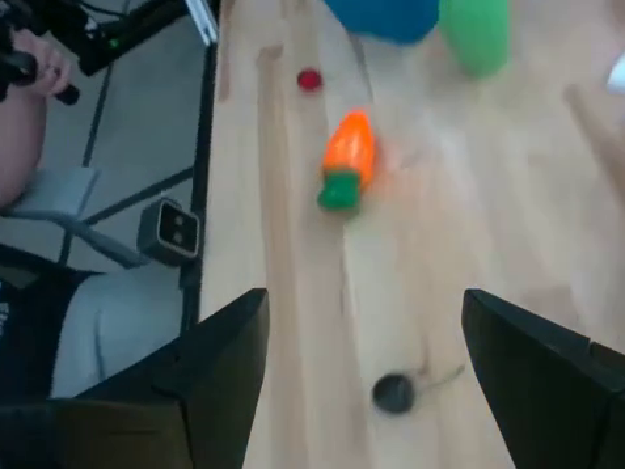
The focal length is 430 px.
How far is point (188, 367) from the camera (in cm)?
6.5
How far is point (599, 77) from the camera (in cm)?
28.4
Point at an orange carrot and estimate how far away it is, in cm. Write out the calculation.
Pixel: (347, 155)
Edges: (322, 157), (376, 165)
Size in pixels = sqrt((376 - 322)**2 + (165 - 157)**2) = 55 px
True size ~ 4.2 cm
Depth = focal length * true size / size in pixels = 430 * 4.2 / 55 = 32.8 cm
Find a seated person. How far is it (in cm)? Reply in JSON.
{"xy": [22, 325], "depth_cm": 67.4}
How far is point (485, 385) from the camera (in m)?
0.096
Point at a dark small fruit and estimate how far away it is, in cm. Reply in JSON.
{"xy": [392, 391], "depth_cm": 24.6}
